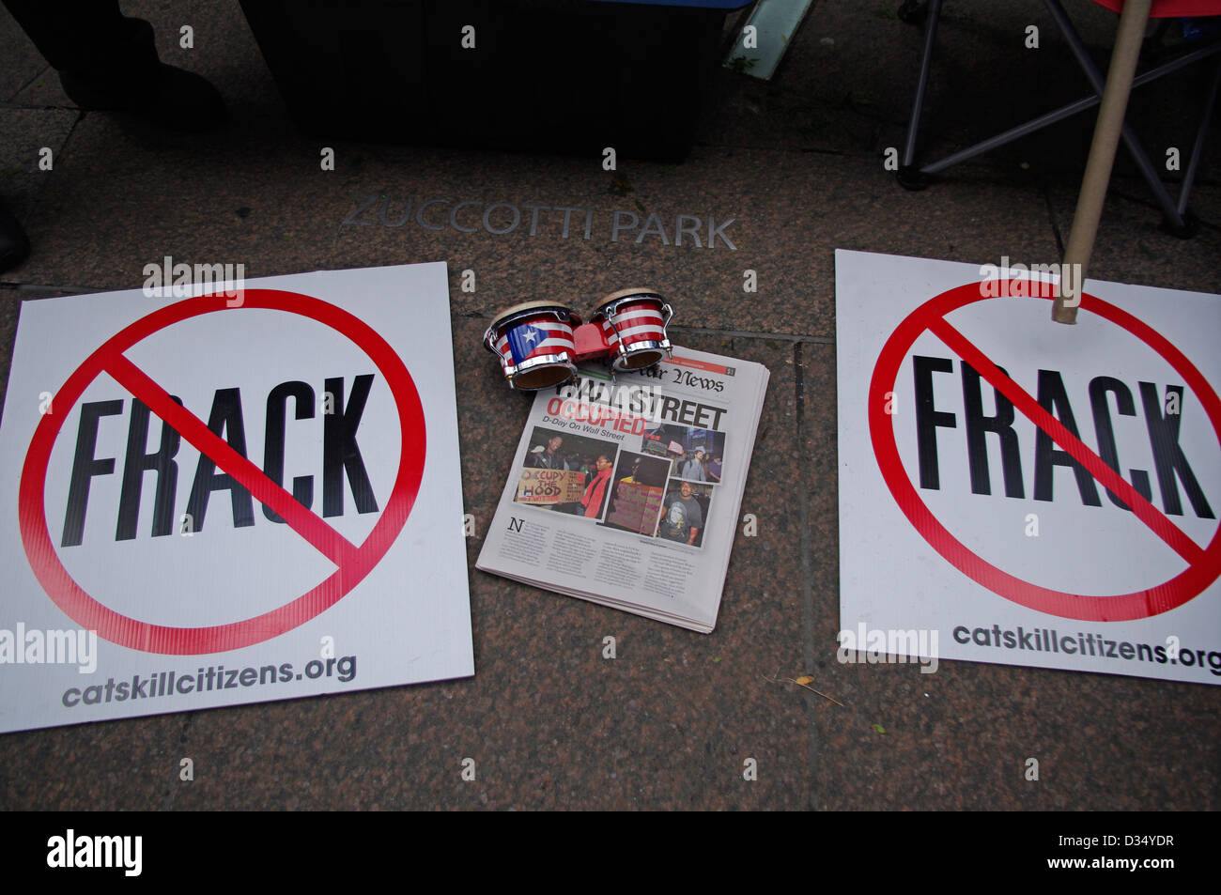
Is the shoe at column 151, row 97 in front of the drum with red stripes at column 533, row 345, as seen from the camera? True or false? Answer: false
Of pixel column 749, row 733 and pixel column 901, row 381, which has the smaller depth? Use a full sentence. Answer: Of pixel column 749, row 733 and pixel column 901, row 381, nearest the camera position is pixel column 749, row 733.
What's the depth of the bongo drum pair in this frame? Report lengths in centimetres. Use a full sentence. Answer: The bongo drum pair is at a depth of 104.1 centimeters.
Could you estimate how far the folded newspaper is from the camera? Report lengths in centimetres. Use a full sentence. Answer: In camera coordinates, the folded newspaper has a depth of 106.2 centimeters.
